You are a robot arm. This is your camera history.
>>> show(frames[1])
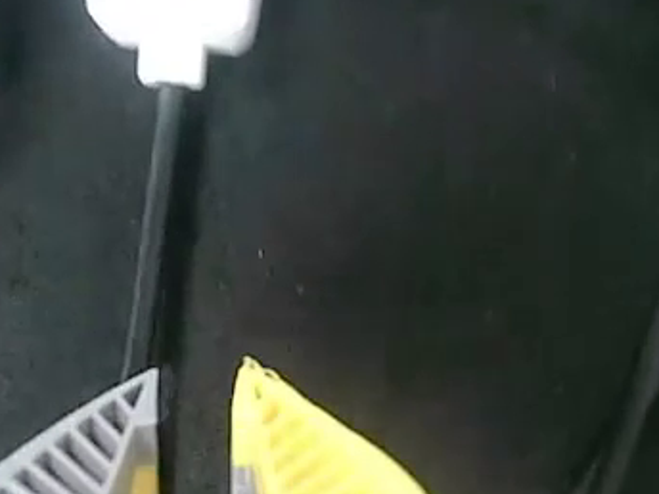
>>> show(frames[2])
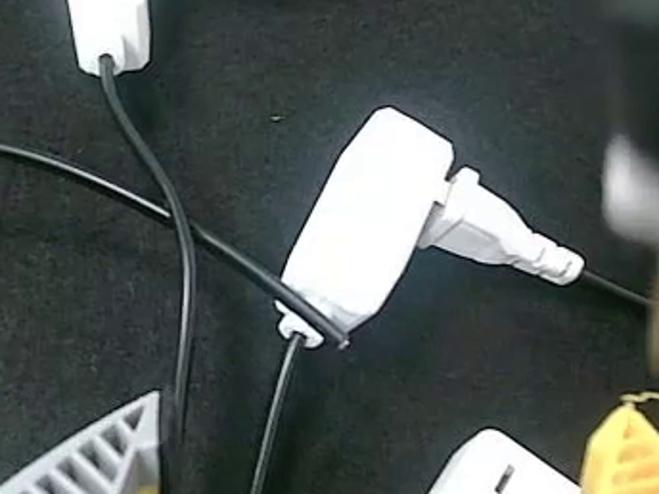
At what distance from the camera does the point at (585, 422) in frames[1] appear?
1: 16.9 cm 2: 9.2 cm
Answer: 1
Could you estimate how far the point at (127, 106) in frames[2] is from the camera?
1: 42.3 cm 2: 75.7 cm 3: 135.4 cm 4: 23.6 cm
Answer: 4
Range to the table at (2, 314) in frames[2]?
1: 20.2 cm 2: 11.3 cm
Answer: 1
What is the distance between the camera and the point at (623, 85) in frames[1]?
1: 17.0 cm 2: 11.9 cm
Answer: 1
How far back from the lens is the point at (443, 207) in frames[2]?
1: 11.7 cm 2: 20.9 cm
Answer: 2
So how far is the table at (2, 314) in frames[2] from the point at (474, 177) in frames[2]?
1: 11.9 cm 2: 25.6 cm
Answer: 1
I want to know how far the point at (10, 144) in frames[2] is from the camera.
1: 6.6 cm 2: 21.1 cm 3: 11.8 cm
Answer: 2
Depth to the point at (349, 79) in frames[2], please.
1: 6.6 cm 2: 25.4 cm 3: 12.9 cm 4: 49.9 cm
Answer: 2
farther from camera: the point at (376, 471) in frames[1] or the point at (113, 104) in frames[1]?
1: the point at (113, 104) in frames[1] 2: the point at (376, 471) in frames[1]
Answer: 1
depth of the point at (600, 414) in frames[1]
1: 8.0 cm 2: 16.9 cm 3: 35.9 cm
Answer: 2
